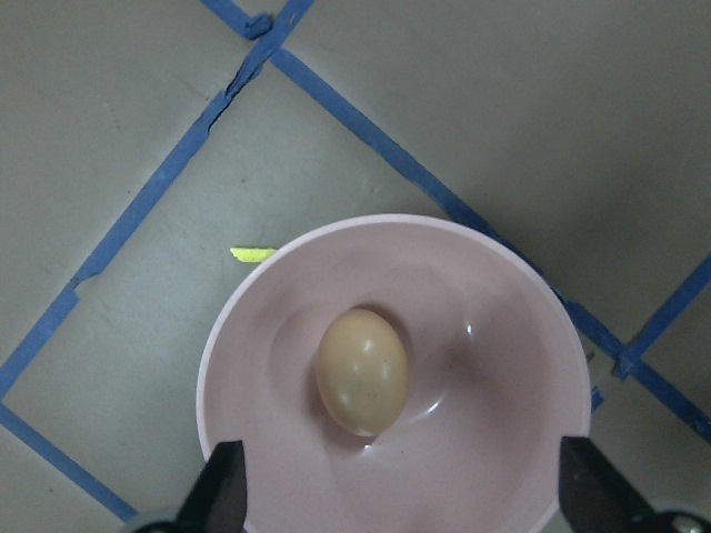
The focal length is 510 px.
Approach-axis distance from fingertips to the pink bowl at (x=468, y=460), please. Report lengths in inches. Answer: about 2.8 inches
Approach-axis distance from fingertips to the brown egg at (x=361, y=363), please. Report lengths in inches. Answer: about 2.7 inches
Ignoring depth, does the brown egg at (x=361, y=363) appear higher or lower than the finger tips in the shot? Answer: higher
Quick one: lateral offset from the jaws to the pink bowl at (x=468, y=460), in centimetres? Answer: right by 3.7 centimetres
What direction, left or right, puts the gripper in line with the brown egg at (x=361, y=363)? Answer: left
